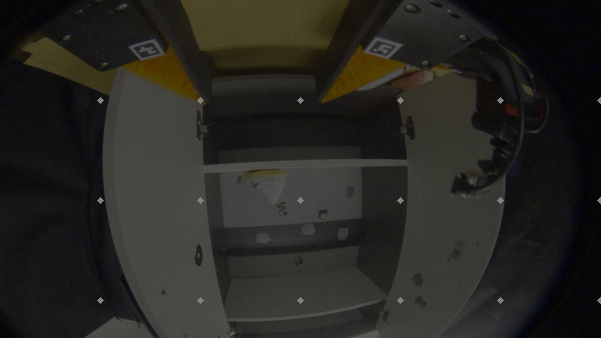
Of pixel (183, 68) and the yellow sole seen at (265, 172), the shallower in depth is pixel (183, 68).
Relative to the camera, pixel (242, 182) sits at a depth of 63.3 cm.
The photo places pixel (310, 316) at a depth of 42.5 cm.
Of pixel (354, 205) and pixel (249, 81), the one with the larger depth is pixel (354, 205).
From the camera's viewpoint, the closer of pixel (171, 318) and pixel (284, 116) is pixel (171, 318).
